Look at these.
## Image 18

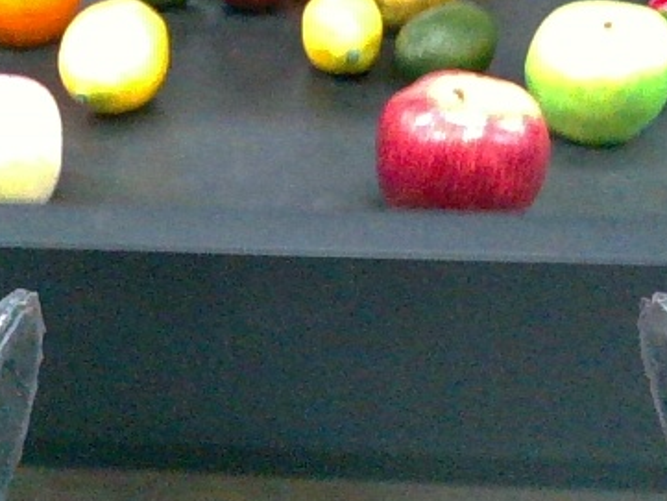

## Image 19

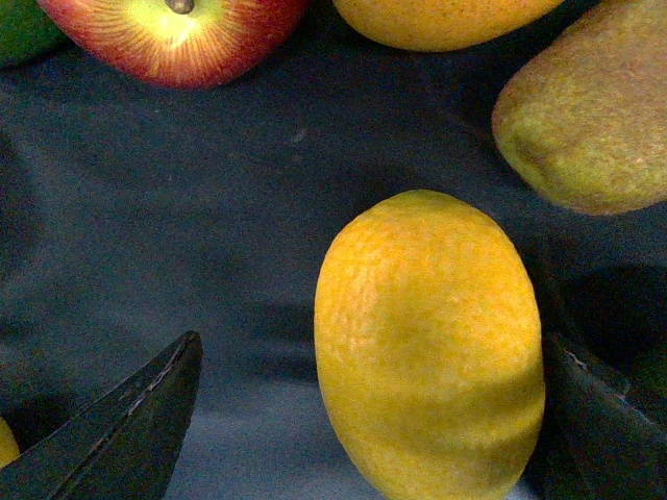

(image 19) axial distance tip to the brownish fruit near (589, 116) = 2.5 cm
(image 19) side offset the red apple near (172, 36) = Left by 4.9 cm
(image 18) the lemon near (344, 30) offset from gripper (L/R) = Right by 3.8 cm
